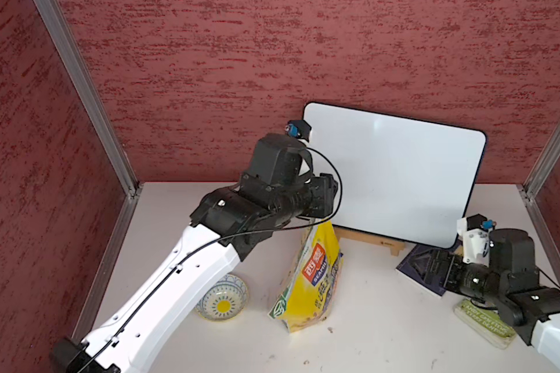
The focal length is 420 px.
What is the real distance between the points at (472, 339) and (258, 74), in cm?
78.3
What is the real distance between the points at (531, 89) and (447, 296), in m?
0.550
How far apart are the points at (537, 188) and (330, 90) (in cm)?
69.8
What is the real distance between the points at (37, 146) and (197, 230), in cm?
57.9
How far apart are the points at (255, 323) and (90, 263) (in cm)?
46.1
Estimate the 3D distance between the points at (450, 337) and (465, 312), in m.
0.066
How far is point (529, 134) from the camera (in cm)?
113.1
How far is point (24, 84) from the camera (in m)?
0.817
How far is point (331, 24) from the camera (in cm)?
89.8
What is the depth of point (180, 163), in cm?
120.6
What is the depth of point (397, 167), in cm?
95.9
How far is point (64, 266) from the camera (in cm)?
94.9
